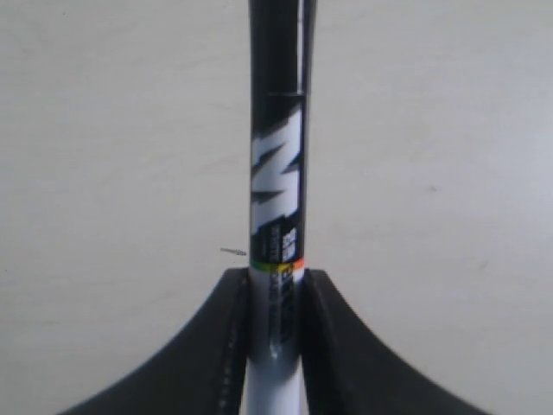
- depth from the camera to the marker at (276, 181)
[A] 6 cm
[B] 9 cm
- [B]
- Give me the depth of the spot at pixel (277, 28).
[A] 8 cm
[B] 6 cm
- [A]
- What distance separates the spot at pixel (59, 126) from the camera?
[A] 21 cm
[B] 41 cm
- [A]
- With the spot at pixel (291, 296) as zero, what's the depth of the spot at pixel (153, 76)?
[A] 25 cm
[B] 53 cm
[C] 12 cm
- [C]
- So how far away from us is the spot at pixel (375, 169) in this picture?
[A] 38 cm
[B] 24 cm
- [B]
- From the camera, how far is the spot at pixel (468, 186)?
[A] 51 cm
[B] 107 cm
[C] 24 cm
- [C]
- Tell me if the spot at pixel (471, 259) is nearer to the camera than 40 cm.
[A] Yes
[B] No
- [A]
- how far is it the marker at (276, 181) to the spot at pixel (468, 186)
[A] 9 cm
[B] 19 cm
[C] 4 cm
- [B]
